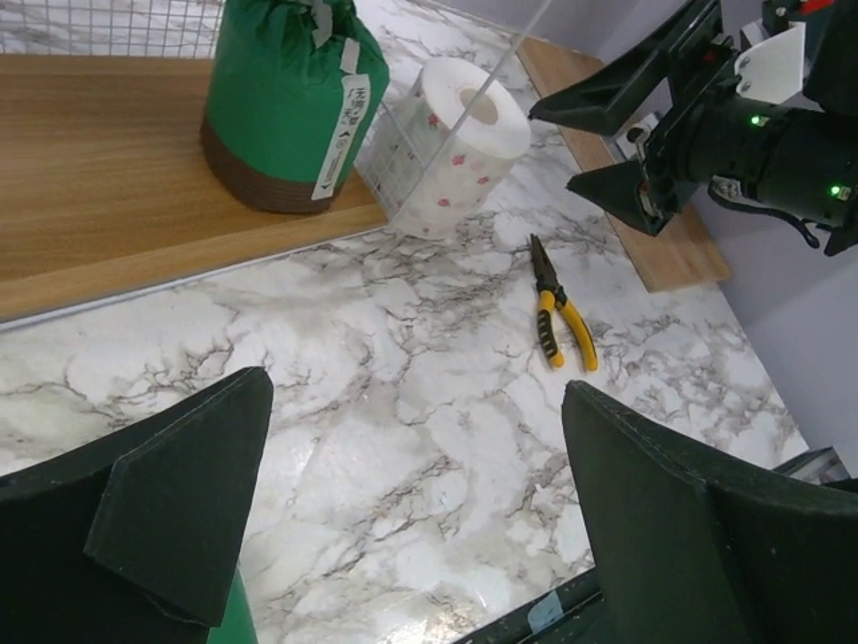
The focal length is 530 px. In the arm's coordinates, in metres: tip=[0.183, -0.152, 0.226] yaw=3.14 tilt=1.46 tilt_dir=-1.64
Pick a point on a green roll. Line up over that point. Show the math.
Green roll: at (299, 74)
Going straight down, the gripper lands at: (238, 530)
Gap right in the picture ~ -0.038 m (as if seen from straight overhead; perspective puts the point's pixel right of the landing spot)
Gap up in the picture ~ 0.233 m
Picture right, in the arm's axes = (cos(yaw), sin(yaw)) = (cos(3.14), sin(3.14)) = (-1.000, 0.002)
Picture up, in the arm's axes = (-sin(yaw), cos(yaw)) = (-0.002, -1.000)
Move = gap right * picture right + gap up * picture up = -0.038 * (-1.000, 0.002) + 0.233 * (-0.002, -1.000) = (0.038, -0.233) m
Target = tip + move = (0.183, -0.152) + (0.038, -0.233) = (0.221, -0.385) m
Length of the move = sqrt(0.038**2 + (-0.233)**2) = 0.236 m
Lined up already (within 0.02 m)? 0.236 >= 0.02, so no
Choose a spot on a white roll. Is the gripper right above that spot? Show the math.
White roll: at (492, 140)
Going straight down, the gripper lands at: (238, 530)
Gap right in the picture ~ 0.119 m
Gap up in the picture ~ 0.287 m
Picture right, in the arm's axes = (cos(yaw), sin(yaw)) = (cos(3.14), sin(3.14)) = (-1.000, 0.002)
Picture up, in the arm's axes = (-sin(yaw), cos(yaw)) = (-0.002, -1.000)
Move = gap right * picture right + gap up * picture up = 0.119 * (-1.000, 0.002) + 0.287 * (-0.002, -1.000) = (-0.120, -0.287) m
Target = tip + move = (0.183, -0.152) + (-0.120, -0.287) = (0.063, -0.439) m
Length of the move = sqrt((-0.120)**2 + (-0.287)**2) = 0.311 m
Lined up (within 0.02 m)? 0.311 >= 0.02, so no
